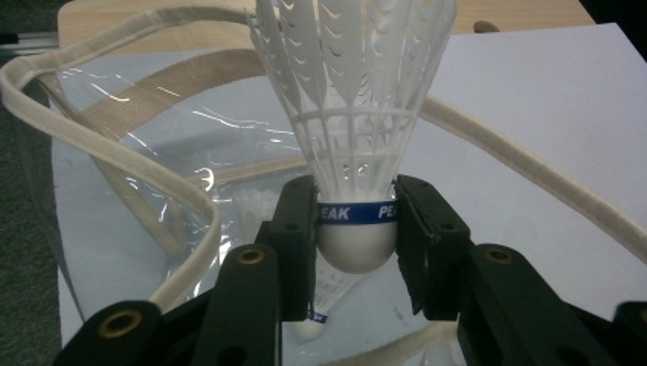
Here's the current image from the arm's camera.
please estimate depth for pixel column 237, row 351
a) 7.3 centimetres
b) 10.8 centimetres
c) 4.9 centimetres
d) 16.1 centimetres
c)
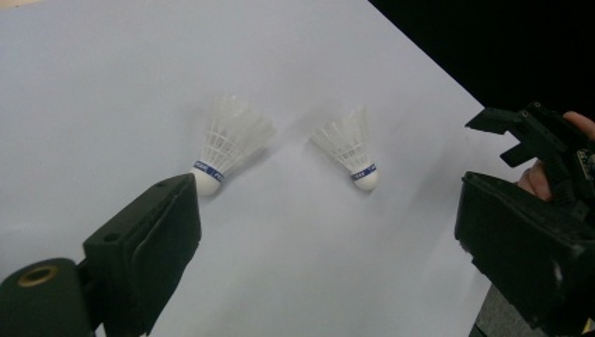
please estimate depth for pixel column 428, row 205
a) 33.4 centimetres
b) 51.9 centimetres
a)
